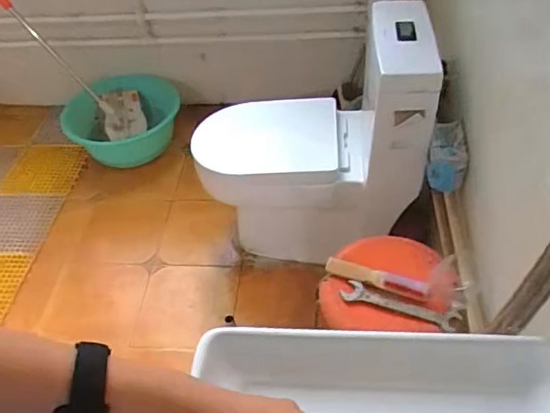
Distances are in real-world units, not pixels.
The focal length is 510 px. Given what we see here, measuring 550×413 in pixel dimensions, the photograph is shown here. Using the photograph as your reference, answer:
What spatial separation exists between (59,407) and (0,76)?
6.691ft

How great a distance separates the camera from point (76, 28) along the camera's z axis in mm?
1894

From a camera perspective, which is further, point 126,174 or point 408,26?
point 126,174

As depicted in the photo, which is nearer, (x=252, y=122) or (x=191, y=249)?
(x=252, y=122)

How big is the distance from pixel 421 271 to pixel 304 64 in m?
1.25

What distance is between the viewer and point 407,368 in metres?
0.59

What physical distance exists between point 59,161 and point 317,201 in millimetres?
1108

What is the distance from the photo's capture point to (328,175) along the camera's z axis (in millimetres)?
1312

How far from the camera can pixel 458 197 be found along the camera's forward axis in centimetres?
118.3

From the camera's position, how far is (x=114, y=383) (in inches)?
14.47

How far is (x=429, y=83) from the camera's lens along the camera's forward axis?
107.6 cm

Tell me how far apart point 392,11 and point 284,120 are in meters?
0.40

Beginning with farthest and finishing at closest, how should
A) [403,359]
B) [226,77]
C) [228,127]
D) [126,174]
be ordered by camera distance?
[226,77], [126,174], [228,127], [403,359]

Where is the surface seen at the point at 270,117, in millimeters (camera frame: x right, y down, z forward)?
(-13, -251, 1440)

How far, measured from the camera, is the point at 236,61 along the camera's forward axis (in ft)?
6.71

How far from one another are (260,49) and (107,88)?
618mm

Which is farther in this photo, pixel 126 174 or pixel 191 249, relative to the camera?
pixel 126 174

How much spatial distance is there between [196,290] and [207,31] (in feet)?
3.22

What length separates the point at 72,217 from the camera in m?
1.80

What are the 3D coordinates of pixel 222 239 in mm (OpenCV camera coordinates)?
(-168, 106, 1629)

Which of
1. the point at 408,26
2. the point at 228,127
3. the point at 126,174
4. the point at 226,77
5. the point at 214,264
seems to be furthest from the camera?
the point at 226,77

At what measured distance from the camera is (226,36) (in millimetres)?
1924

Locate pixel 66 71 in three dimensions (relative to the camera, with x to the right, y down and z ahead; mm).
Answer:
(-806, -523, 1967)
